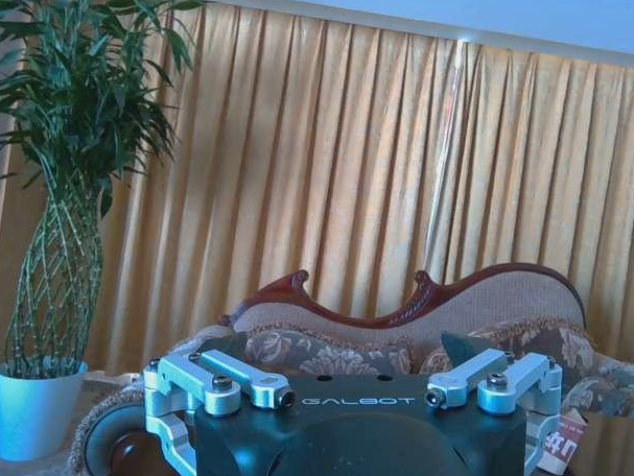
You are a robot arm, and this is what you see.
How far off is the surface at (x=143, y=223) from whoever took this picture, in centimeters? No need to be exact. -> About 245 centimeters
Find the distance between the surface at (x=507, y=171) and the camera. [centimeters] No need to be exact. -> About 249 centimeters
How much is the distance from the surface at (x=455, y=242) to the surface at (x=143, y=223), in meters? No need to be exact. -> About 1.87 meters
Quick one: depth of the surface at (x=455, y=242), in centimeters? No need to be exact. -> About 247 centimeters
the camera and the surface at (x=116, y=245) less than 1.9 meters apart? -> No
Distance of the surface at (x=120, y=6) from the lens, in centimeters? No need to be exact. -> About 187 centimeters
